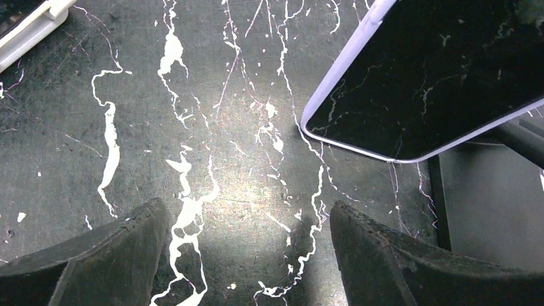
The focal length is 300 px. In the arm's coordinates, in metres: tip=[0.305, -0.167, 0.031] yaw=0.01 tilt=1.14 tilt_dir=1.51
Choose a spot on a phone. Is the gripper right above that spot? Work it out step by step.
Phone: pixel (442, 70)
Going straight down, the gripper lands at: (242, 211)
Offset right in the image ~ 0.069 m
Offset up in the image ~ 0.047 m
Image right, in the arm's axes = (cos(yaw), sin(yaw)) = (cos(0.01), sin(0.01)) = (1.000, 0.010)
Image up, in the arm's axes = (-sin(yaw), cos(yaw)) = (-0.010, 1.000)
Move = offset right * image right + offset up * image up = 0.069 * (1.000, 0.010) + 0.047 * (-0.010, 1.000) = (0.069, 0.048) m
Target = tip + move = (0.305, -0.167) + (0.069, 0.048) = (0.374, -0.119) m
Distance to move = sqrt(0.069**2 + 0.048**2) = 0.084 m
Lined up (within 0.02 m)? 0.084 >= 0.02, so no
